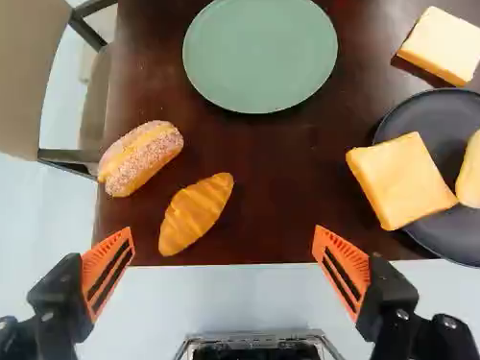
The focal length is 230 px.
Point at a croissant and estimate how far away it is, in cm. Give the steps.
Position in the image: (196, 215)
Edge pixels: (158, 246), (229, 174)
Span in the image = √((229 - 158)² + (246 - 174)²) = 101 px
Actual span ≈ 13.6 cm
Depth = focal length × actual span / span in the image = 230 × 13.6 / 101 = 31.0 cm
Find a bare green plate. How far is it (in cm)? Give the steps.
Position in the image: (259, 50)
Edge pixels: (182, 50), (337, 50)
Span in the image = 337 - 182 = 155 px
Actual span ≈ 25.4 cm
Depth = focal length × actual span / span in the image = 230 × 25.4 / 155 = 37.7 cm
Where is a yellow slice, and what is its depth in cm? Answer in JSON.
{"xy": [400, 181], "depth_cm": 29.1}
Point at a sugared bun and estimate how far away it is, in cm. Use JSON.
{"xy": [140, 157], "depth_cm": 31.0}
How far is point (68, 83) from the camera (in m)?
1.315
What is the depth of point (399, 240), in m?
0.306
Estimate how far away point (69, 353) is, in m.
0.090
